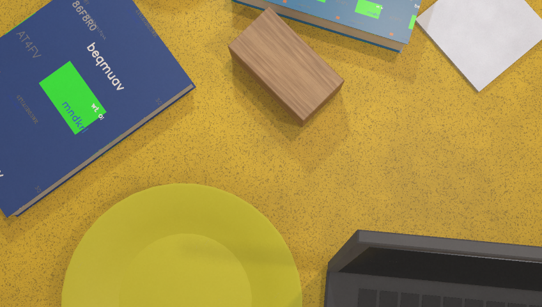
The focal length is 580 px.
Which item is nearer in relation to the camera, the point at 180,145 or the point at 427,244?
the point at 427,244

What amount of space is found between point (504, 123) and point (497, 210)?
0.268ft

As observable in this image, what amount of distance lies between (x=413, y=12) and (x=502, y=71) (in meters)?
0.103

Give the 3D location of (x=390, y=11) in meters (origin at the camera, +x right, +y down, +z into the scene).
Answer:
(0.108, -0.128, 0.528)

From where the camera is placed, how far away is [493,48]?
549 millimetres

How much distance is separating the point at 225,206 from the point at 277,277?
3.11 inches

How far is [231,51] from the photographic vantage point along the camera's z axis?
0.525 meters

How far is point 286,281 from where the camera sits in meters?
0.521

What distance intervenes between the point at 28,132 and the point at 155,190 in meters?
0.130

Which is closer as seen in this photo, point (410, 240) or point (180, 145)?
point (410, 240)

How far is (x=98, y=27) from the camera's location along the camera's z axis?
0.543m

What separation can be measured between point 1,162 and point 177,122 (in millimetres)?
163

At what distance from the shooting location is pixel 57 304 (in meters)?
0.542

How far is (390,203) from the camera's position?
1.783 ft

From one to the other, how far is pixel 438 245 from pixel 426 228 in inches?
8.22

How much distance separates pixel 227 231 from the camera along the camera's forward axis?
21.09 inches

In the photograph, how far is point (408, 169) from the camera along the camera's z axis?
1.791 ft

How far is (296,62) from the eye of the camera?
0.515 meters

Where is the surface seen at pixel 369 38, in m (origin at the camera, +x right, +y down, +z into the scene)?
(0.092, -0.108, 0.549)

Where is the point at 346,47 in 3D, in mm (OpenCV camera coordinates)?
(72, -102, 558)
